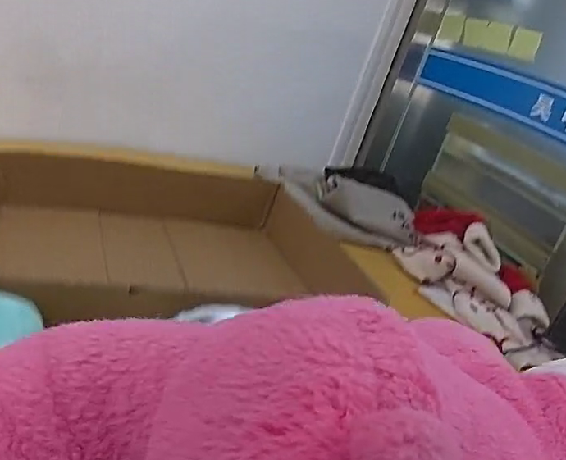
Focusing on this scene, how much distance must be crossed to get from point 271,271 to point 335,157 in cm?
67.7

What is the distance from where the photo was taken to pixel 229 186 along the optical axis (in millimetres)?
643

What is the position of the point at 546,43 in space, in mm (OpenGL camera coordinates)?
(514, 411, -883)

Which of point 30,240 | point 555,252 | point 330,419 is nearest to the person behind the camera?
point 330,419

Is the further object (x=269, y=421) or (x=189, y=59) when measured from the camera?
(x=189, y=59)

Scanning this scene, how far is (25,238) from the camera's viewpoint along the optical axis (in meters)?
0.495

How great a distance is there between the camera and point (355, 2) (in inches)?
41.42

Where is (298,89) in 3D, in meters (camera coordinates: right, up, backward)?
(0.032, 0.318, -1.105)

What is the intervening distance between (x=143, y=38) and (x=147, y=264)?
631mm

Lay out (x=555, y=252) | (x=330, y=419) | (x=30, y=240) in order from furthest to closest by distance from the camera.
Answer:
(x=555, y=252) > (x=30, y=240) > (x=330, y=419)

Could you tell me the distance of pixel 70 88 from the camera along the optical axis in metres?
0.935

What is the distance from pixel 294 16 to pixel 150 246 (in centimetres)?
69.9

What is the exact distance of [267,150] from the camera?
1.139m

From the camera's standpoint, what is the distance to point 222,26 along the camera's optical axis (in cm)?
99.2

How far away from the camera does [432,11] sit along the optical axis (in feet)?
3.498

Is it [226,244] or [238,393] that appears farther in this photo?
[226,244]

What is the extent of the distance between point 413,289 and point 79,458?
1.920ft

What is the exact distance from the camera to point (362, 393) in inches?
4.20

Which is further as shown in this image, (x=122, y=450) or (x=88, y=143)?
(x=88, y=143)

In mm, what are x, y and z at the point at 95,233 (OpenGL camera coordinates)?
(-210, 4, -543)

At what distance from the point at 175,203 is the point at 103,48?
504mm

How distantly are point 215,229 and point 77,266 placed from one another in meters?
0.212

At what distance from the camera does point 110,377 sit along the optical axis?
0.406ft
